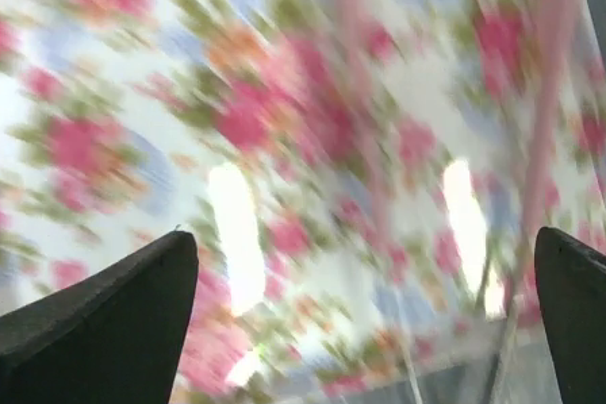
[INFO] lateral correction for the floral tray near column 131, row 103: left
[INFO] estimated depth of the floral tray (cm): 26.9
